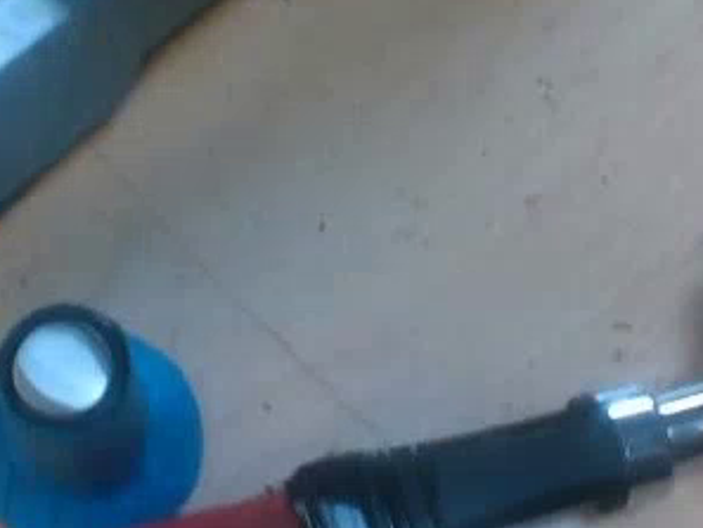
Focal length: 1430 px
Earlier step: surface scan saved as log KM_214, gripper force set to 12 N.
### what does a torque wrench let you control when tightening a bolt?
The tightening torque

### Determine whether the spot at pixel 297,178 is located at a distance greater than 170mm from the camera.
Yes.

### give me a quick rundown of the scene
A blurry close view of a pale brown surface with small dark specks and a thin line running across it. A blue item with a dark cylindrical part sits at lower left, and a black, red and silver tool-like object lies along the bottom right. Part of a dark grey object shows in the top left corner.

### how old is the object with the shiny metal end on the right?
Can't tell its age from a photo.

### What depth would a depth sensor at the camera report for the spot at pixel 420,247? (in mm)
345mm or so.

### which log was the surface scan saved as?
It was saved as log KM_214.

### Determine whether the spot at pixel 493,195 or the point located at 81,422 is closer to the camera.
The point located at 81,422.

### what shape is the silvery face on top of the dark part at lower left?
It's round, like a disc.

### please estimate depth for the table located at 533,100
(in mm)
Estimated at 360mm.

